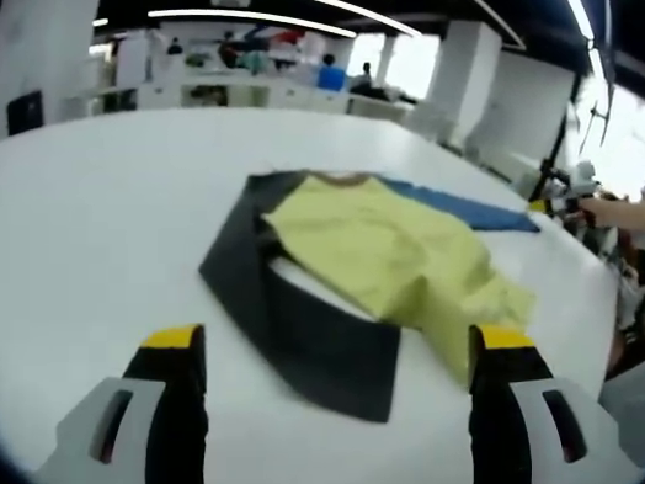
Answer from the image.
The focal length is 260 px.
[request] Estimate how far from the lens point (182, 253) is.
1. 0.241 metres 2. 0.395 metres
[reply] 1. 0.241 metres
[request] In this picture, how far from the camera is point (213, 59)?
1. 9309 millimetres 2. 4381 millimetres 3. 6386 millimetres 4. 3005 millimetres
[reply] 2. 4381 millimetres
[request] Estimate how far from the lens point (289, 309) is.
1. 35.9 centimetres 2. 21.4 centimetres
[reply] 2. 21.4 centimetres
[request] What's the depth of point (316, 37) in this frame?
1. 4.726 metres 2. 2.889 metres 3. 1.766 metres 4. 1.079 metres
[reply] 1. 4.726 metres
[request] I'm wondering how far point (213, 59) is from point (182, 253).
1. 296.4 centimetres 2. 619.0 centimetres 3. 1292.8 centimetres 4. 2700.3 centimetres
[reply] 2. 619.0 centimetres
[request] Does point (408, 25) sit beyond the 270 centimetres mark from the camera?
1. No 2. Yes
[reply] 2. Yes
